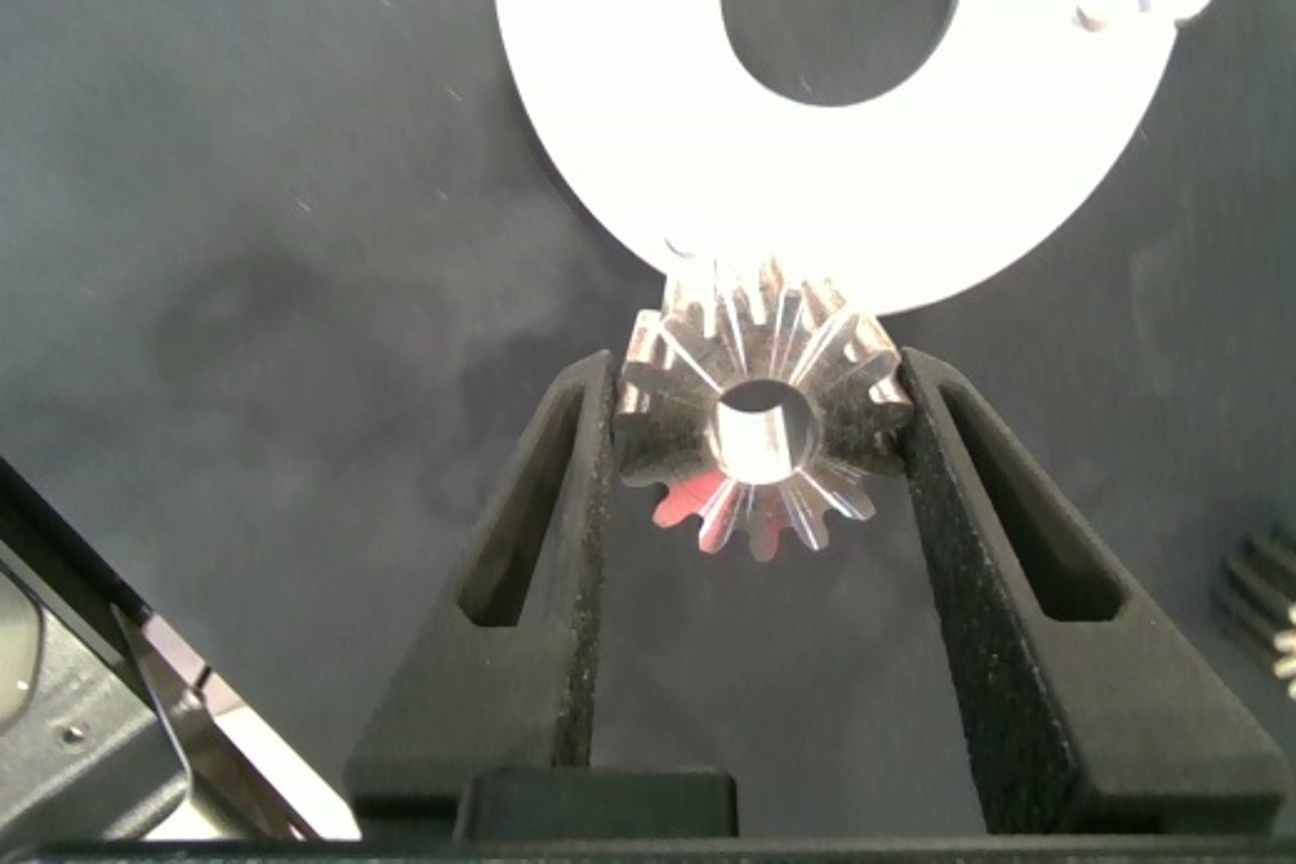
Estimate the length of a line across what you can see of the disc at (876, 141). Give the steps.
Real size ≈ 12.4 cm
Edges: (540, 141), (1127, 141)
Size in pixels = 1127 − 540 = 587 px
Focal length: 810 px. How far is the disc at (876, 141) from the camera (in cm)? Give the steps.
Distance = focal length × real size / size in pixels = 810 × 12.4 / 587 = 17.1 cm
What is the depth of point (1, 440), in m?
0.20
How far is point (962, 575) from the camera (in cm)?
9.1
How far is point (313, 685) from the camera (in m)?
0.23
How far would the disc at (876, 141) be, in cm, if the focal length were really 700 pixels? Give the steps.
Distance = focal length × real size / size in pixels = 700 × 12.4 / 587 = 14.8 cm
